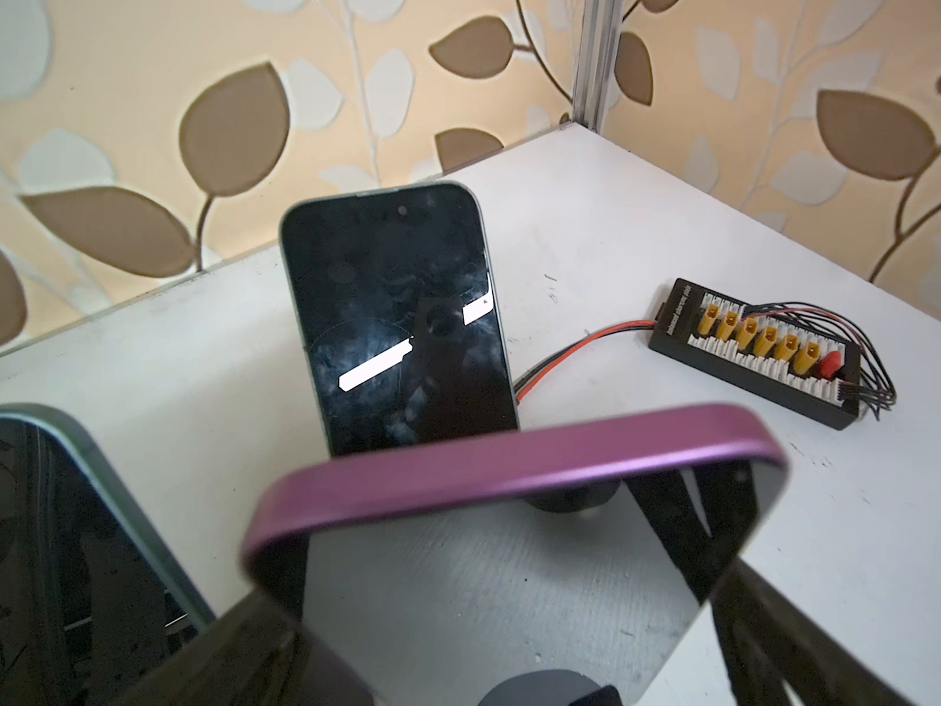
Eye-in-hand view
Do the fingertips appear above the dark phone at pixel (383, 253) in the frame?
No.

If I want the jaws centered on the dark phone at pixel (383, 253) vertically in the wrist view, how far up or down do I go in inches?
The dark phone at pixel (383, 253) is 2.1 inches up.

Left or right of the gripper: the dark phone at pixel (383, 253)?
Pretty sure it's left.

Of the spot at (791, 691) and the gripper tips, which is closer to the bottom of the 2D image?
The spot at (791, 691) is closer to the bottom edge than the gripper tips.

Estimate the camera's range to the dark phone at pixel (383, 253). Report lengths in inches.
Roughly 5.5 inches.

